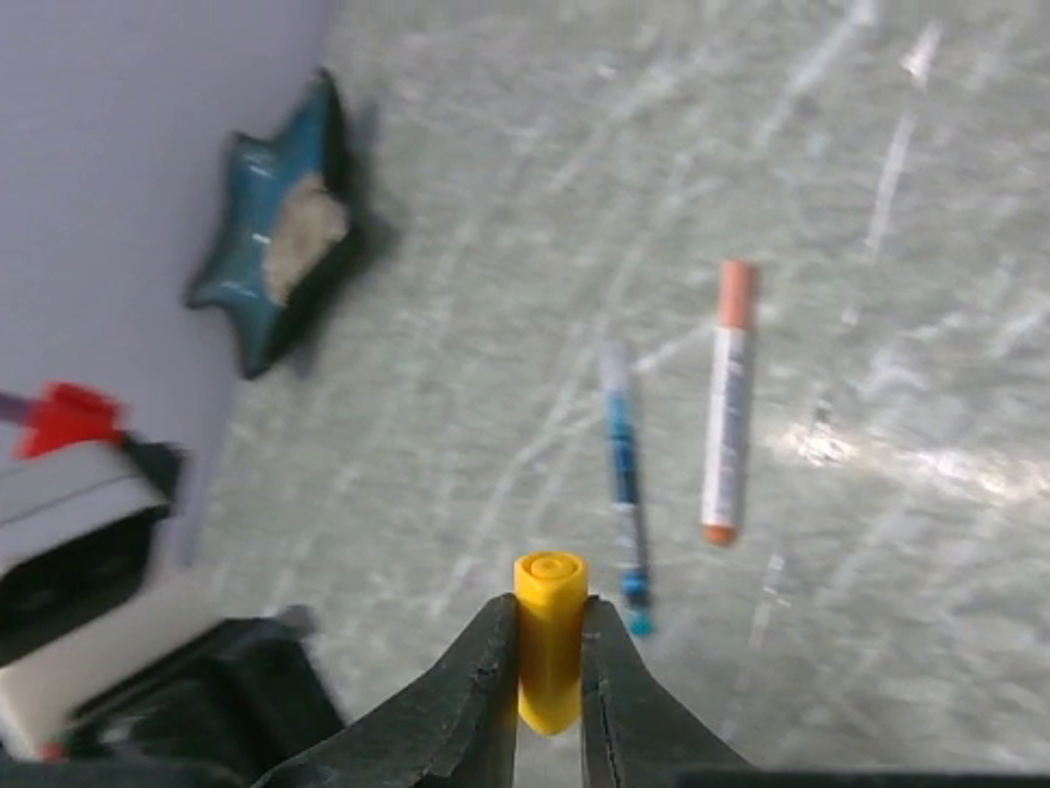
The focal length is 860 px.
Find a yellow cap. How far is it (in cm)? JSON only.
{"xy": [552, 580], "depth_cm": 14.0}
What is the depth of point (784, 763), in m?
0.331
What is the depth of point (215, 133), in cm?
66.2
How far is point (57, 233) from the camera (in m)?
0.603
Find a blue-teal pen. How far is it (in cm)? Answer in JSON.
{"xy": [615, 352], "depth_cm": 41.7}
